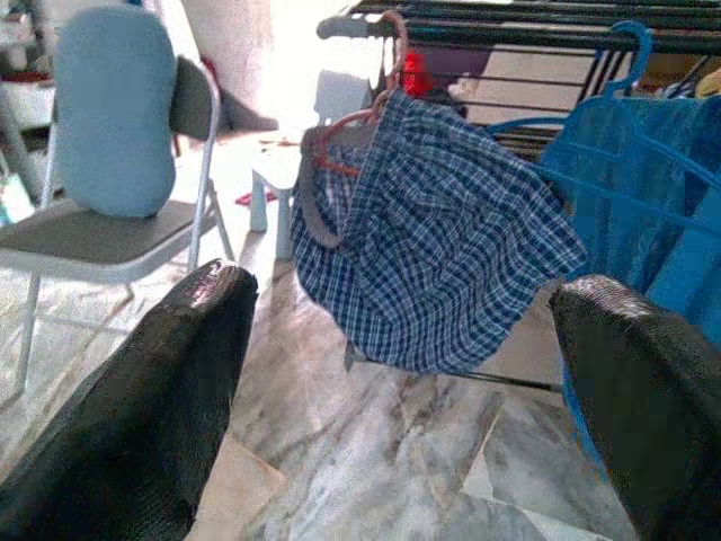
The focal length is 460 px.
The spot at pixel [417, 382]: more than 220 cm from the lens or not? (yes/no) no
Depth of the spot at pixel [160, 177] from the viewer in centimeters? roughly 96.4 cm
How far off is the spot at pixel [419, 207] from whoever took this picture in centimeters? roughly 54.1 cm
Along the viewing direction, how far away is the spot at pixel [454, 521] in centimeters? roughly 84.7 cm
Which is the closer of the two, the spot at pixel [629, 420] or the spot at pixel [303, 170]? the spot at pixel [629, 420]
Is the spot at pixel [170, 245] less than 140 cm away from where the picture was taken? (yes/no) yes
